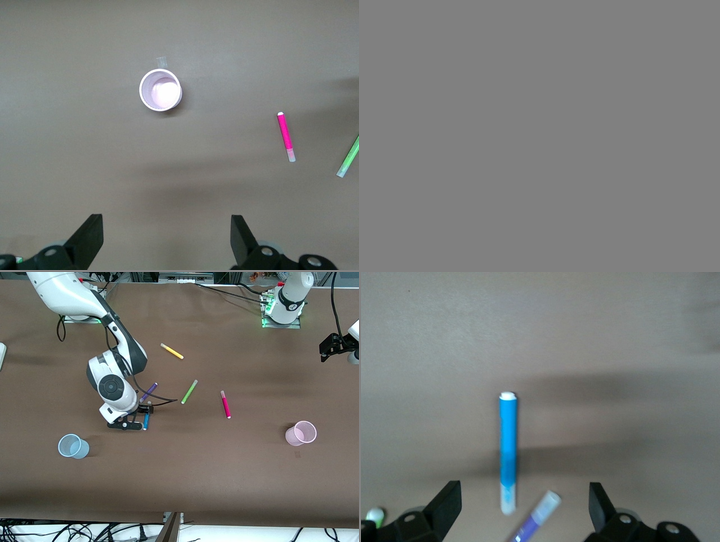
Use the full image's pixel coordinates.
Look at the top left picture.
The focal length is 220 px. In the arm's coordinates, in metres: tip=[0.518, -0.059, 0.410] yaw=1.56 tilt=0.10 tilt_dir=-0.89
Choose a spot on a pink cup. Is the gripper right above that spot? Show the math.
Pink cup: at (161, 90)
Spot straight below the gripper: (189, 137)
Gap right in the picture ≈ -0.068 m
Gap up in the picture ≈ 0.121 m
Picture right, in the arm's axes = (cos(yaw), sin(yaw)) = (cos(1.56), sin(1.56)) = (0.011, 1.000)
Picture up, in the arm's axes = (-sin(yaw), cos(yaw)) = (-1.000, 0.011)
Move = gap right × picture right + gap up × picture up = -0.068 × (0.011, 1.000) + 0.121 × (-1.000, 0.011) = (-0.122, -0.067) m
New position = tip + move = (0.518, -0.059) + (-0.122, -0.067) = (0.396, -0.126) m
Length of the move = √((-0.122)² + (-0.067)²) = 0.139 m
Lined up (within 0.02 m)? 0.139 ≥ 0.02, so no
